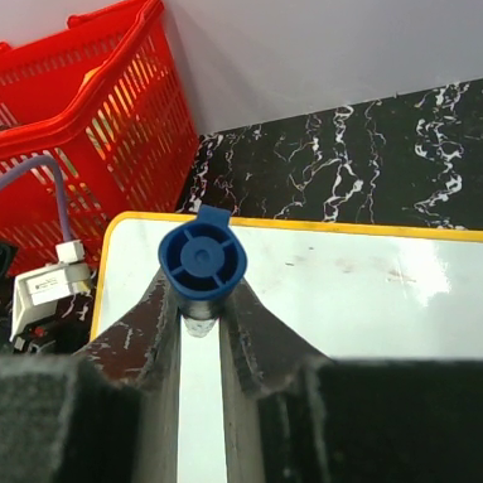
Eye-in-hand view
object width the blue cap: 0.015 meters
